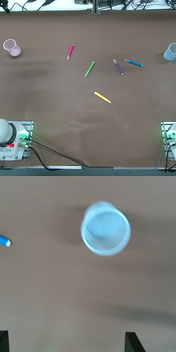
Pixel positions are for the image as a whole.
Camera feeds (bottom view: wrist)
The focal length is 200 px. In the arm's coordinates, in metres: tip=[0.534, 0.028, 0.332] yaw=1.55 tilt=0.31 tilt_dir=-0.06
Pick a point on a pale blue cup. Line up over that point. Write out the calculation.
Pale blue cup: pixel (105, 227)
Going straight down, the gripper lands at: (78, 231)
Error right in the picture ≈ 0.066 m
Error up in the picture ≈ 0.010 m
Picture right, in the arm's axes = (cos(yaw), sin(yaw)) = (cos(1.55), sin(1.55)) = (0.021, 1.000)
Picture up, in the arm's axes = (-sin(yaw), cos(yaw)) = (-1.000, 0.021)
Move = error right × picture right + error up × picture up = 0.066 × (0.021, 1.000) + 0.010 × (-1.000, 0.021) = (-0.009, 0.066) m
New position = tip + move = (0.534, 0.028) + (-0.009, 0.066) = (0.525, 0.094) m
Length of the move = √((-0.009)² + 0.066²) = 0.067 m
Lined up before moving (within 0.02 m)? 0.067 ≥ 0.02, so no
